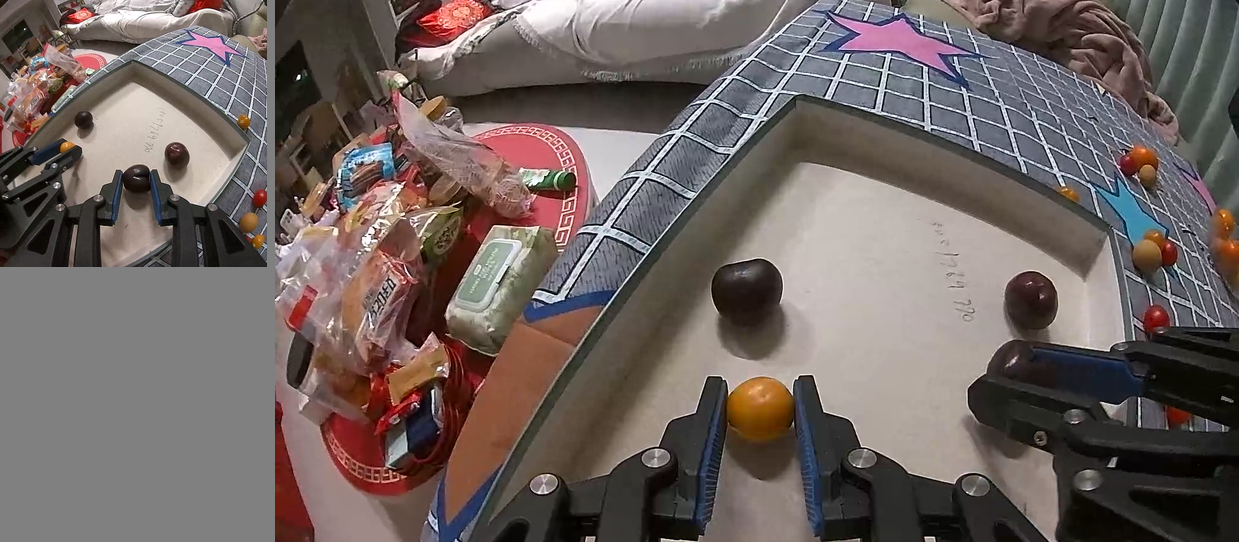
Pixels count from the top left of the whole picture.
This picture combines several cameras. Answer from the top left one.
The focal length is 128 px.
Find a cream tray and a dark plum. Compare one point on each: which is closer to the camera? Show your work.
Cream tray: at (180, 91), depth ≈ 15.0 cm
Dark plum: at (136, 180), depth ≈ 10.8 cm
Depths: 10.8 < 15.0
Answer: dark plum
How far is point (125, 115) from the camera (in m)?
0.17
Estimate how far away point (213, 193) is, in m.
0.10
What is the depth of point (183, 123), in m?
0.15
